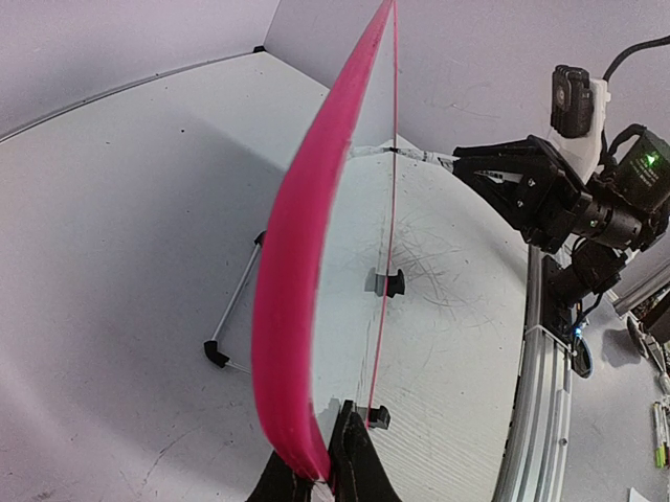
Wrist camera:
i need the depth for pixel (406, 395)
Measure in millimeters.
It's about 333 mm away.
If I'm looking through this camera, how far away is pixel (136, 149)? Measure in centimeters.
It's 39.6 cm away.
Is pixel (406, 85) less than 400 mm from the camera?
No
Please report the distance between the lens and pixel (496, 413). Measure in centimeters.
It's roughly 35.9 cm from the lens.
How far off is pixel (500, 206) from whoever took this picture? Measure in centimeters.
It's about 27.5 cm away.
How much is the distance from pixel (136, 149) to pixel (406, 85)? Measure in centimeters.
roughly 53.1 cm
